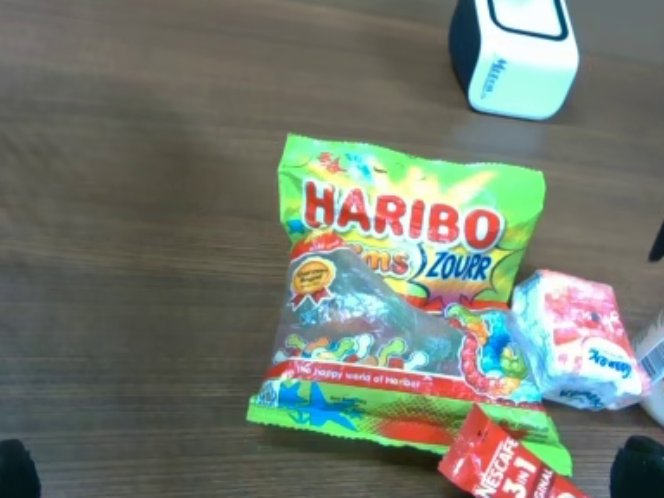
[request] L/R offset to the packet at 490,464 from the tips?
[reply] 2.6 inches to the right.
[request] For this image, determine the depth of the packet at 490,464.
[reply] 8.9 inches.
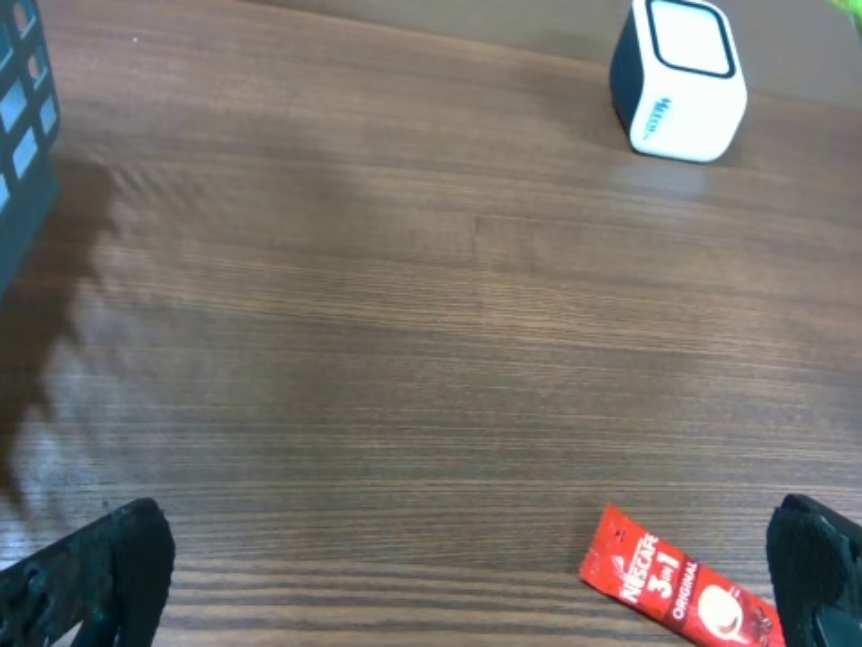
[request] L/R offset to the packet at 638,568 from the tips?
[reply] 2.6 inches to the right.
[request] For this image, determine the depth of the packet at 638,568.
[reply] 9.0 inches.
